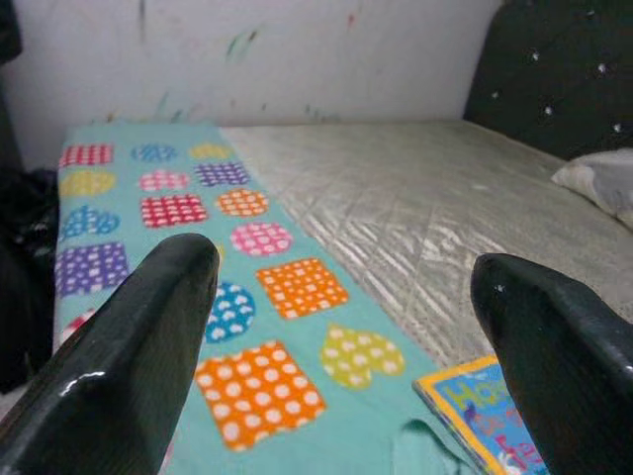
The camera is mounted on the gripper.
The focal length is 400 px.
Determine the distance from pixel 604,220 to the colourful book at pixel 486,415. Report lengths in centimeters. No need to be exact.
87
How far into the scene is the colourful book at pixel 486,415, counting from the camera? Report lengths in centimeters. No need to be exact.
49
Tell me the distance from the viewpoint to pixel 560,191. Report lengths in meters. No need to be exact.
1.25
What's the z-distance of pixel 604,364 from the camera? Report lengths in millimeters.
60
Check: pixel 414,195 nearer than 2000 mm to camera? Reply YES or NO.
YES
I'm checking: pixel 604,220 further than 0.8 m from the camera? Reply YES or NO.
YES
